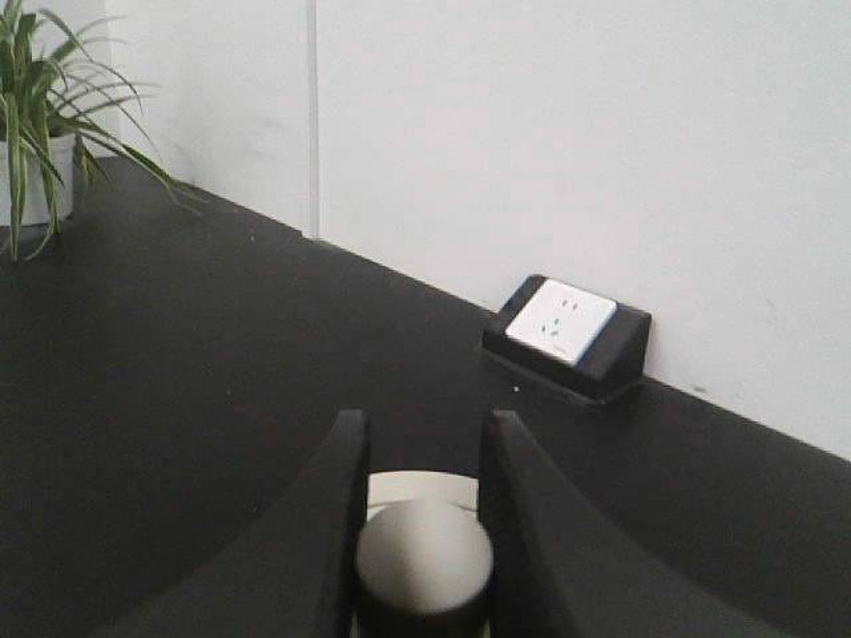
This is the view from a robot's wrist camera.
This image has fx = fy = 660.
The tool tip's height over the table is 25.0cm.
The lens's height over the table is 32.4cm.
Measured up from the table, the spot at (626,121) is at 24.4cm.
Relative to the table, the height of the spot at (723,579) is 0.0cm.
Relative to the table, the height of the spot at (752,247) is 15.5cm.
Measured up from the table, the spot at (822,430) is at 1.6cm.
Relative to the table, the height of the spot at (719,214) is 17.7cm.
